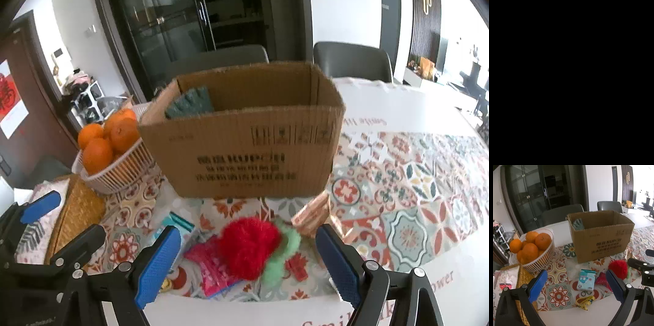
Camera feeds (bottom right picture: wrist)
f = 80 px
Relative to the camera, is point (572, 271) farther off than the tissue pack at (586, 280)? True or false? true
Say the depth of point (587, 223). Looks like 33.5cm.
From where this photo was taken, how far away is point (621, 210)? Estimated at 71.4cm.
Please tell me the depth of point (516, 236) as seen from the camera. It's 126.4cm away.
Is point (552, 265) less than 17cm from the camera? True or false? false
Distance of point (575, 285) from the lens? Roughly 23.6cm from the viewpoint.
